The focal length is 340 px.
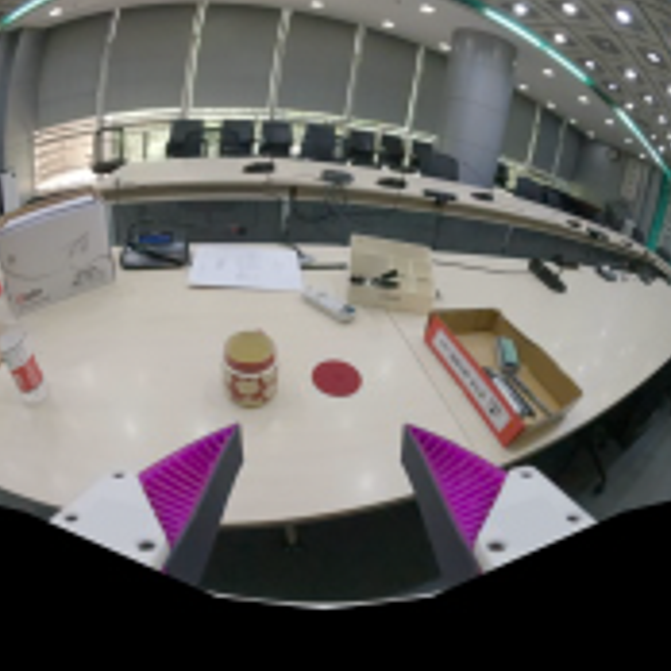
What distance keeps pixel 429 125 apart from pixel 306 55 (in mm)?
2851

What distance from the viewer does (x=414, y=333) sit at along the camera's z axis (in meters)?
0.760

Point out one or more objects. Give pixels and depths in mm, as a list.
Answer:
- table (125, 356): 545 mm
- lidded jar (252, 368): 474 mm
- red coaster (337, 379): 605 mm

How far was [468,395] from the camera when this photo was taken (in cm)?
61.1

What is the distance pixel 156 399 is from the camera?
0.490 metres

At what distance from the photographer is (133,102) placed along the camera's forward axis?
325.2 cm

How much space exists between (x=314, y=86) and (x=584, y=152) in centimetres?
787.5

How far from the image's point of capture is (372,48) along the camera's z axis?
4114mm

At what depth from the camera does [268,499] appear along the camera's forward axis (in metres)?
0.401

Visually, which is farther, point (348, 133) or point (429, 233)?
point (348, 133)

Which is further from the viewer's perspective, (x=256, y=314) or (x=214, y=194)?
(x=214, y=194)

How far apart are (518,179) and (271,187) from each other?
316.1 centimetres

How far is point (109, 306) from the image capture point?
64.8cm

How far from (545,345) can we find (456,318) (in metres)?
0.315

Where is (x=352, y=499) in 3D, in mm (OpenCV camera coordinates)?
(24, 223, 419)

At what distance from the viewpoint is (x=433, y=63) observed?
461.3 centimetres

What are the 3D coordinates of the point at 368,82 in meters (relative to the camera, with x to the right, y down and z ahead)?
(0.602, -4.275, 4.545)
